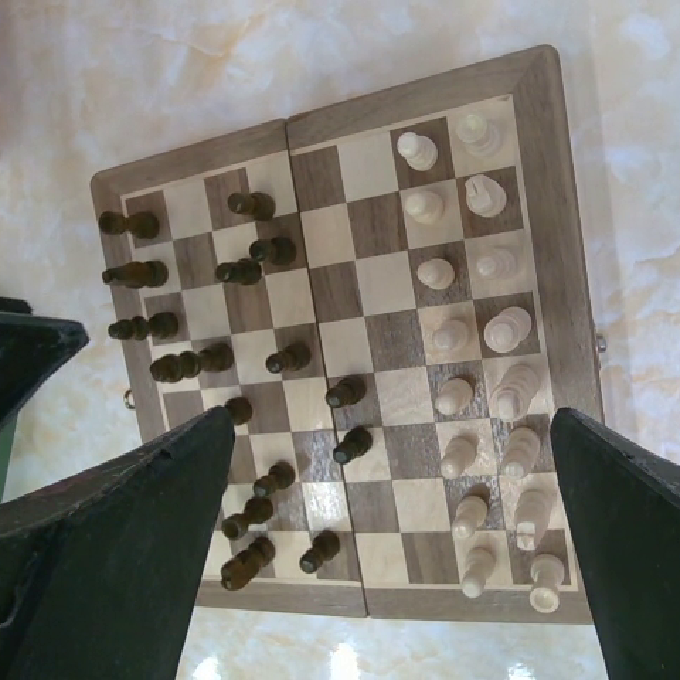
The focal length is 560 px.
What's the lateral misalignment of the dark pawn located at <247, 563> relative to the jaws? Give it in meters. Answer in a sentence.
The lateral shift required before the jaws line up with the dark pawn located at <247, 563> is 0.088 meters left.

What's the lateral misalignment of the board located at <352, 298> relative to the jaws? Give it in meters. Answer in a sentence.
The lateral shift required before the jaws line up with the board located at <352, 298> is 0.025 meters left.

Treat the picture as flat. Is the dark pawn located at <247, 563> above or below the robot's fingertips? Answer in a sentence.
The dark pawn located at <247, 563> appears below the robot's fingertips in the picture.

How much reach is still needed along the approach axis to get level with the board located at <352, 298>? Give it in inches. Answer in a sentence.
For the fingertips to be even with the board located at <352, 298>, the arm must advance 5.2 inches.

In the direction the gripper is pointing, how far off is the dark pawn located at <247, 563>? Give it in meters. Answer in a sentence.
The remaining forward travel before the fingers are even with the dark pawn located at <247, 563> is 0.028 meters.

